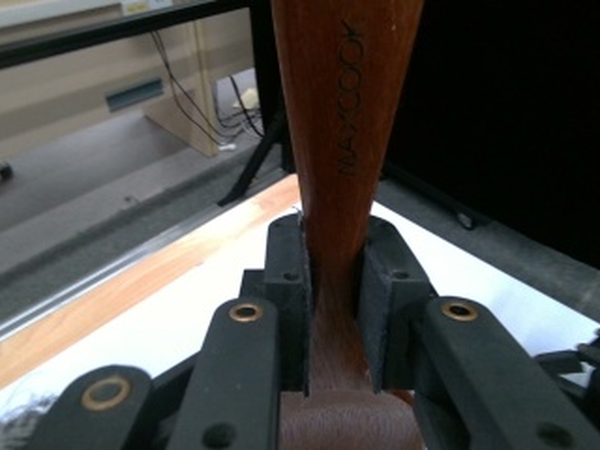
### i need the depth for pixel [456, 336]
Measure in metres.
0.065

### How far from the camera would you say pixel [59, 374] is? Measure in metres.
0.401

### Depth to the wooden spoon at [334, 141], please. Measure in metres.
0.073

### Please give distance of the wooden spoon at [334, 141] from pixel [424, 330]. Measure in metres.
0.037

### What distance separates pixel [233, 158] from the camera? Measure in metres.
1.843

